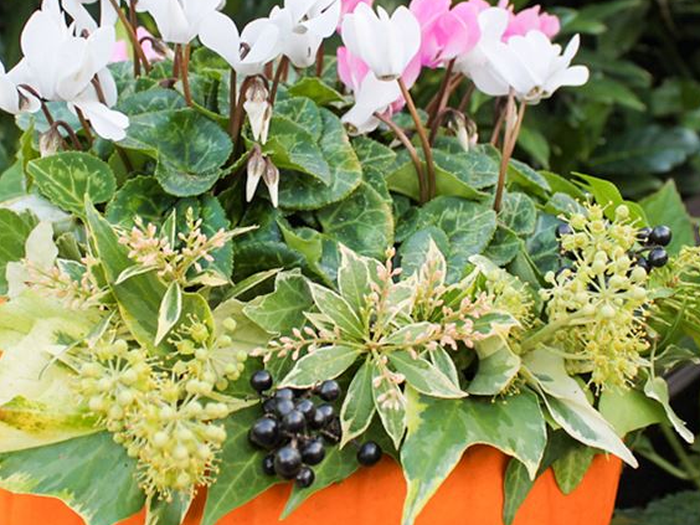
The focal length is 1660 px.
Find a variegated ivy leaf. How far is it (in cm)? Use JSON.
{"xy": [36, 421], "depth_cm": 63.9}
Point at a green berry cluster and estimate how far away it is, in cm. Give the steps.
Position in the image: (155, 413)
Endpoints: (91, 345), (211, 474)
Size in pixels = √((211 − 91)² + (474 − 345)²) = 176 px
True size ≈ 6.4 cm
Depth = focal length × true size ÷ size in pixels = 1660 × 6.4 ÷ 176 = 60.4 cm
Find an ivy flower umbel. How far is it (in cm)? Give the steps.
Position in the image: (601, 297)
Endpoints: (593, 205), (606, 387)
Size in pixels = √((606 − 593)² + (387 − 205)²) = 182 px
True size ≈ 7.2 cm
Depth = focal length × true size ÷ size in pixels = 1660 × 7.2 ÷ 182 = 65.7 cm
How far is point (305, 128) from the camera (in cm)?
70.6
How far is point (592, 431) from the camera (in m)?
0.662
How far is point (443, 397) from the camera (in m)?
0.658
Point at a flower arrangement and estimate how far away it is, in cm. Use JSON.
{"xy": [318, 257], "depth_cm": 68.3}
